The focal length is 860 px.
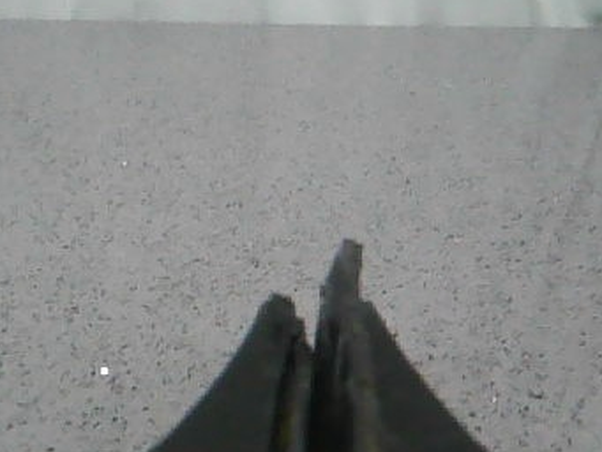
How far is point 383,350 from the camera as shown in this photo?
10.3 cm

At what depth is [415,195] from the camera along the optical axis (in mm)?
496

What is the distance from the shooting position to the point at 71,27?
785 millimetres

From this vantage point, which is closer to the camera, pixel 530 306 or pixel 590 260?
pixel 530 306

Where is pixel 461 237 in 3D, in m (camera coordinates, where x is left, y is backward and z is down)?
(-0.084, -0.453, 0.006)

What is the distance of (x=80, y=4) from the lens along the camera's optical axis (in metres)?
0.80

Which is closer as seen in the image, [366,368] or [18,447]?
[366,368]

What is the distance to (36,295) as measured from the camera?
40.6 centimetres

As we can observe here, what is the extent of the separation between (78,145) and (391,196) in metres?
0.20

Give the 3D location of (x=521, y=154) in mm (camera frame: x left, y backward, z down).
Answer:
(-141, -546, -45)

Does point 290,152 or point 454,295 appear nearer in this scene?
point 454,295

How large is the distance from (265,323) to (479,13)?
742 millimetres

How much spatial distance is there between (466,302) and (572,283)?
0.185 ft

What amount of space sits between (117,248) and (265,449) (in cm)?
37.2

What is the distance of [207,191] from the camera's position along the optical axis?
49.9 centimetres

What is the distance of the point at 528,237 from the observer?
0.45 meters

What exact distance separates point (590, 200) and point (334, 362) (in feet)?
1.36

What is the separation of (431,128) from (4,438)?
35.4cm

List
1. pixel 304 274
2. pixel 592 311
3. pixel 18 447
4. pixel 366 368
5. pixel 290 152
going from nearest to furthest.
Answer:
pixel 366 368
pixel 18 447
pixel 592 311
pixel 304 274
pixel 290 152

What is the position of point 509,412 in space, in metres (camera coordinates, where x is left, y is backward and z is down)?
(-0.080, -0.336, 0.071)

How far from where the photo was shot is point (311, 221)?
468 millimetres

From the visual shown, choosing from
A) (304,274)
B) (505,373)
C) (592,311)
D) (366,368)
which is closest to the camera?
(366,368)

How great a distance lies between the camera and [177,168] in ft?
1.72
